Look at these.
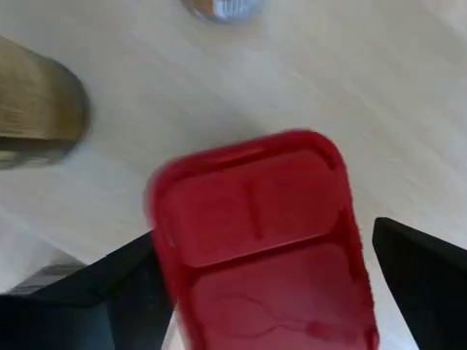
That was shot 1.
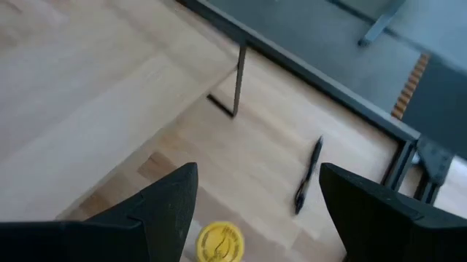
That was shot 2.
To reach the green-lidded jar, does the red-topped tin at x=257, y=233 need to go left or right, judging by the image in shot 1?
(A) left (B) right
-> A
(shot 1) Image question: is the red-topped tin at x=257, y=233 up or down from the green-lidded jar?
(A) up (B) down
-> B
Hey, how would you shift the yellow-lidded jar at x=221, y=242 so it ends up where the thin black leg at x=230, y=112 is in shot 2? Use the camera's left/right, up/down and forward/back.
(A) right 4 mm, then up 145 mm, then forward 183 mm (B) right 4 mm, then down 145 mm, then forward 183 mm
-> A
